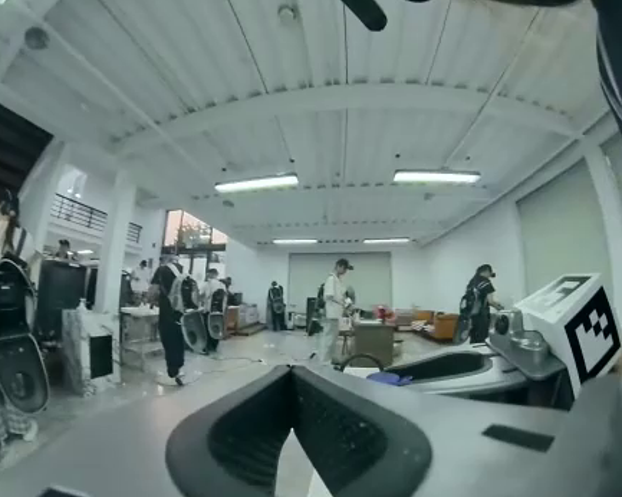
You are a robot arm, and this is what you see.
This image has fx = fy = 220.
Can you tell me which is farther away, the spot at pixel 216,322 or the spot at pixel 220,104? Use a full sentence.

Between the spot at pixel 216,322 and the spot at pixel 220,104, the one lying at greater depth is the spot at pixel 216,322.

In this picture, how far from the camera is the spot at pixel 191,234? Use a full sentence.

In camera coordinates, the spot at pixel 191,234 has a depth of 17.5 ft.

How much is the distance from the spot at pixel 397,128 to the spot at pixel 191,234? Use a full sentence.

A straight line from the spot at pixel 397,128 to the spot at pixel 191,234 would be 17.3 ft long.

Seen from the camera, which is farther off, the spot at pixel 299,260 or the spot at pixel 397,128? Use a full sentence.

In terms of distance to the camera, between the spot at pixel 299,260 and the spot at pixel 397,128 the larger belongs to the spot at pixel 299,260.

